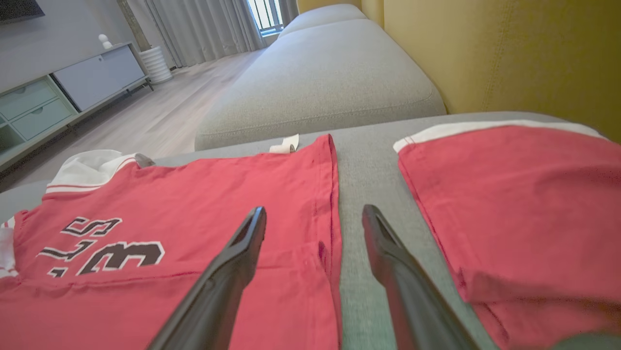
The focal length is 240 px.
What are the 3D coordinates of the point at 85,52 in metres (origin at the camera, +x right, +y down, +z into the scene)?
(-2.200, -1.376, 2.203)

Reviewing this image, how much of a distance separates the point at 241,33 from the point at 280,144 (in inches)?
141.74

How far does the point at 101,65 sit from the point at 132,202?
2679 millimetres

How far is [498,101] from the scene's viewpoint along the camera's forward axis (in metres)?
0.385

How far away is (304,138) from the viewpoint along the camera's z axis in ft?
1.107

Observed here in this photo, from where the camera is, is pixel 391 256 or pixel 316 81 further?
pixel 316 81

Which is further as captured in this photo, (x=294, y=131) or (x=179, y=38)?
(x=179, y=38)

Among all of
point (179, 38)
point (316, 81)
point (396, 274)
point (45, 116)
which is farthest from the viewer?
point (179, 38)

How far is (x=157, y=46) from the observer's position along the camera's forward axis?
300.6cm

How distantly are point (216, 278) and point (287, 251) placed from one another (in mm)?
106

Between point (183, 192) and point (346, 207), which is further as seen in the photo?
point (183, 192)

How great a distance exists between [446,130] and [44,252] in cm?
39.8

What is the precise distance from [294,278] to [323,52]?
2.407 feet

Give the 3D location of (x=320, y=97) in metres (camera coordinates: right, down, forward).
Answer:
(0.020, -0.196, 0.485)

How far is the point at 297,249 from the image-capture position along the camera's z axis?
0.175 metres

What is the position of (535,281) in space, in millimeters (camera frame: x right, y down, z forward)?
(112, 44, 114)

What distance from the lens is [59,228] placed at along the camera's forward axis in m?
0.254

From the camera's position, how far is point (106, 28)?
2.421 metres

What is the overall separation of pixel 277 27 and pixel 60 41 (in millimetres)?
2341

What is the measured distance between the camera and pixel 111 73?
2136mm

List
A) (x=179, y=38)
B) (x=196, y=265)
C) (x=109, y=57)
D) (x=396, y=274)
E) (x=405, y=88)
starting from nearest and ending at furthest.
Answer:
(x=396, y=274)
(x=196, y=265)
(x=405, y=88)
(x=109, y=57)
(x=179, y=38)

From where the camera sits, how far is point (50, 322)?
0.553 feet

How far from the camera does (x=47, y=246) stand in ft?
0.754
